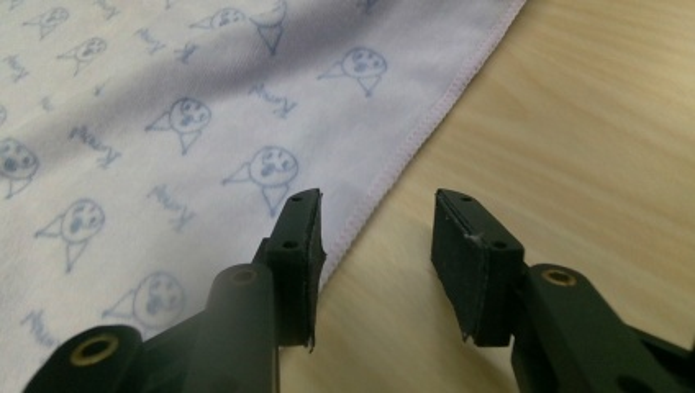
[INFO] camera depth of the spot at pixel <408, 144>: 14 cm.
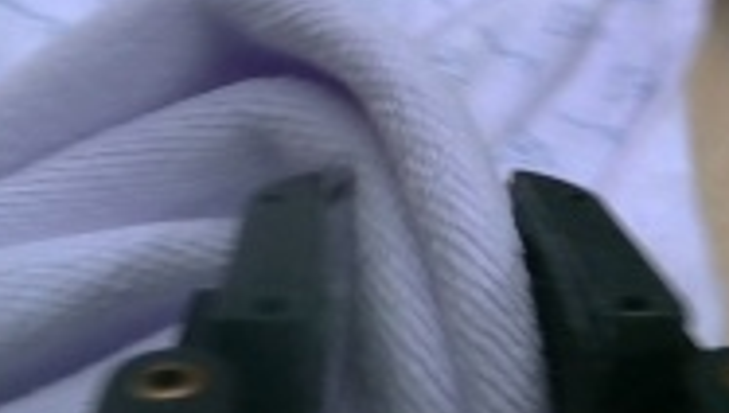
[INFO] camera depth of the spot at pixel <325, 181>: 11 cm.
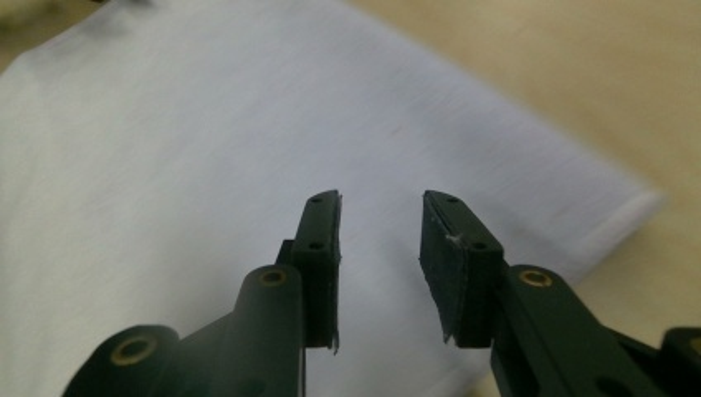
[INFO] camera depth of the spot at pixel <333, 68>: 22 cm.
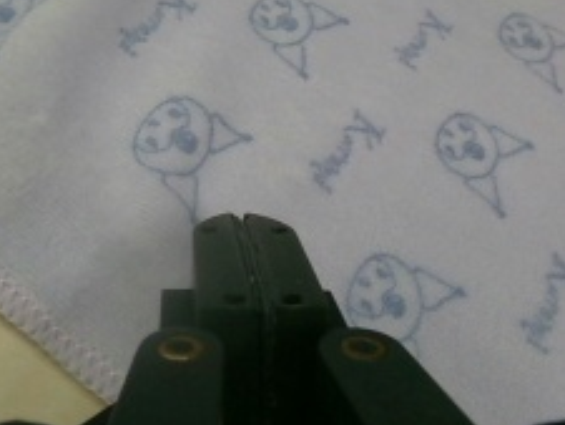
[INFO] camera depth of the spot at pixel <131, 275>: 12 cm.
